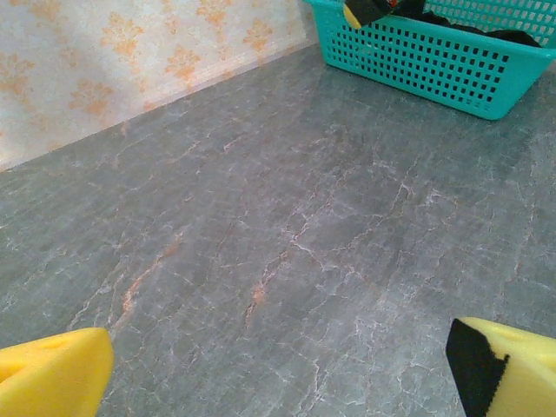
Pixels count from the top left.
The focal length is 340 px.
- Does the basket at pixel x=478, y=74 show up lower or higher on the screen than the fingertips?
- Higher
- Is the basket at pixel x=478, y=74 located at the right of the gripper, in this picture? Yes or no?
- Yes
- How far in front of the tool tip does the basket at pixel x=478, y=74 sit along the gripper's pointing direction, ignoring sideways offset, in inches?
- Around 14.4 in
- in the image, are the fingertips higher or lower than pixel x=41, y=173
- Lower
